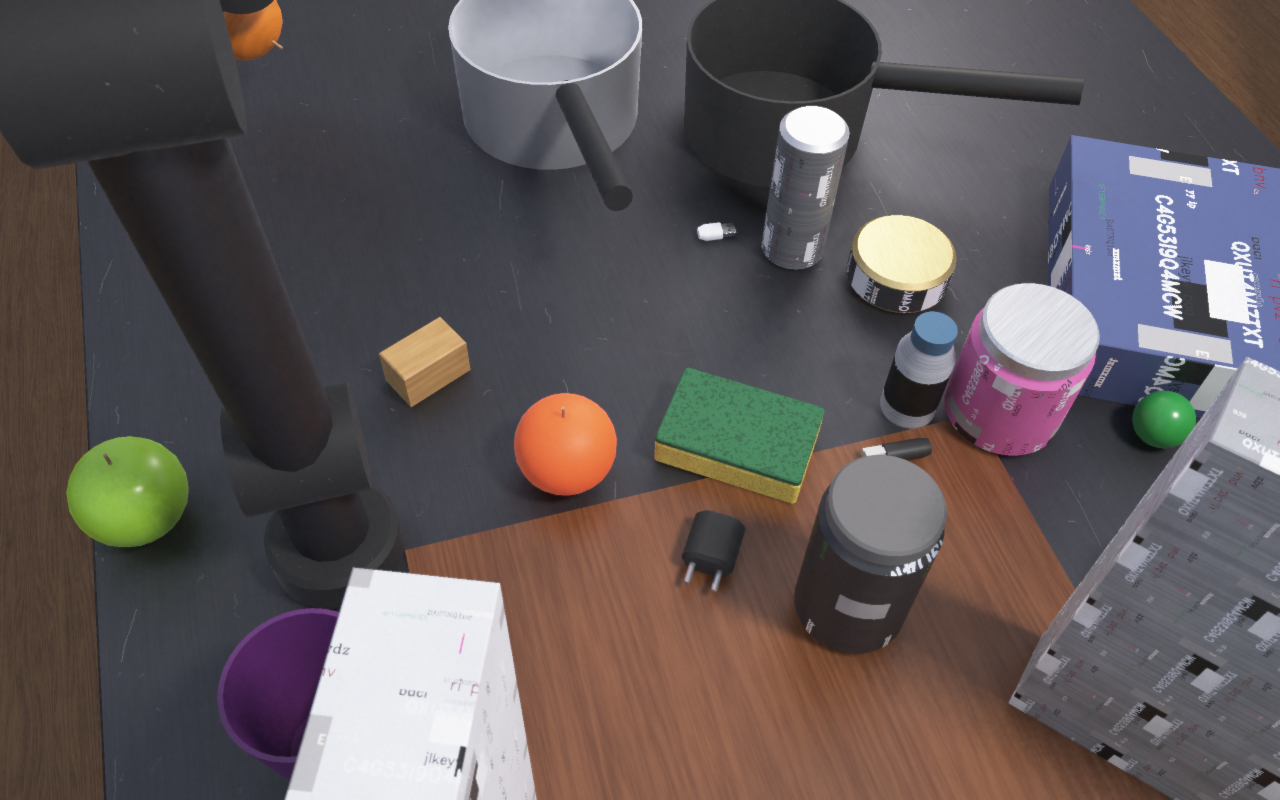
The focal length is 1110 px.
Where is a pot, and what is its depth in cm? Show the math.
Location: (540, 108)
Opposite edges: (461, 105), (637, 105)
Apparent size = 637 - 461 = 176 px
Actual size ≈ 15.7 cm
Distance = focal length × actual size / apparent size = 1110 × 15.7 / 176 = 99.0 cm
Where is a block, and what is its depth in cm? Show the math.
Location: (425, 361)
Opposite edges: (389, 383), (461, 338)
Apparent size = √((461 - 389)² + (383 - 338)²) = 85 px
Actual size ≈ 6.3 cm
Distance = focal length × actual size / apparent size = 1110 × 6.3 / 85 = 82.3 cm
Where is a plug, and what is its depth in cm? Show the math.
Location: (712, 545)
Opposite edges: (704, 572), (722, 514)
Apparent size = √((722 - 704)² + (572 - 514)²) = 61 px
Actual size ≈ 4.2 cm
Distance = focal length × actual size / apparent size = 1110 × 4.2 / 61 = 76.4 cm
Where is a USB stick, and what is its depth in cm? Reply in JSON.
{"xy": [716, 231], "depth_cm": 94.9}
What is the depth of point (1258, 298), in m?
0.846
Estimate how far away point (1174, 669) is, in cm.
59.1
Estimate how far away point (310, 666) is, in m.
0.665
